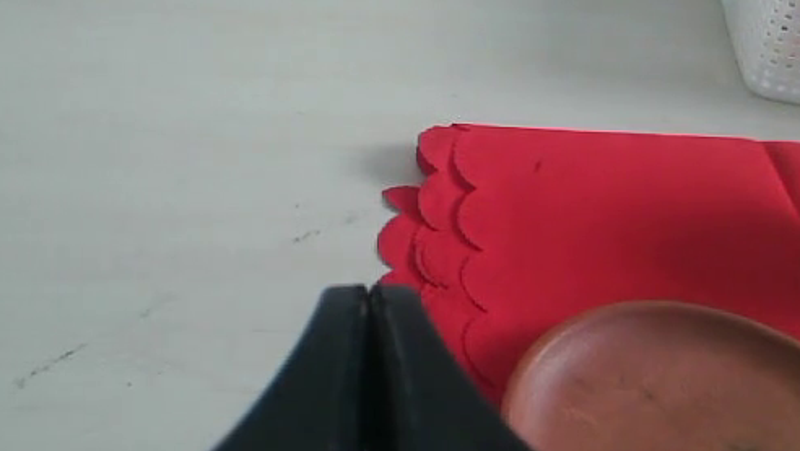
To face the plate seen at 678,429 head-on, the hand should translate 0.11 m to the right and 0.13 m down.
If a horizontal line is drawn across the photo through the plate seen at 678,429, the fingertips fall above it.
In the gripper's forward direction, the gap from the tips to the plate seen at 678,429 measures 0.13 m.
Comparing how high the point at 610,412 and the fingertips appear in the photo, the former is lower.
